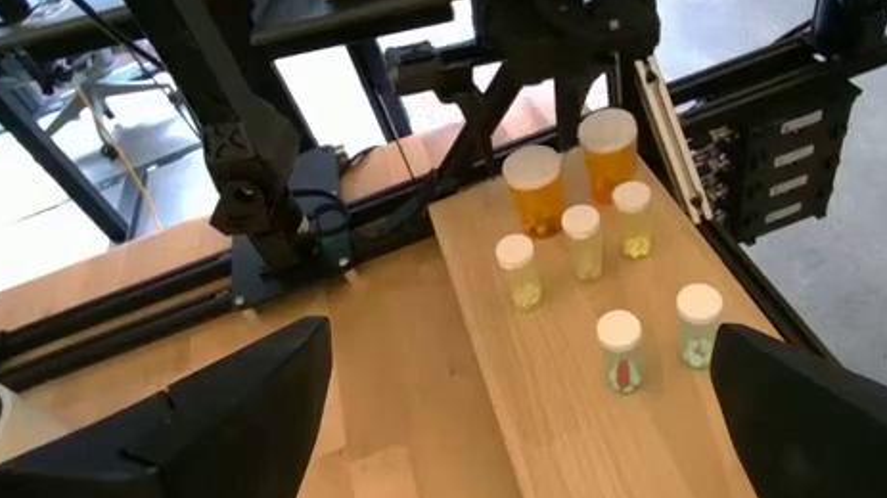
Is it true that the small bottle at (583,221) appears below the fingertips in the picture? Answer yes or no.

No

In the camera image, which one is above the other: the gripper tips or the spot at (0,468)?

The gripper tips

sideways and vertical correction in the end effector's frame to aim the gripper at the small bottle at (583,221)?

Right by 2.8 inches / down by 3.1 inches

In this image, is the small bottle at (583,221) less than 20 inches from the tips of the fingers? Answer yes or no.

Yes

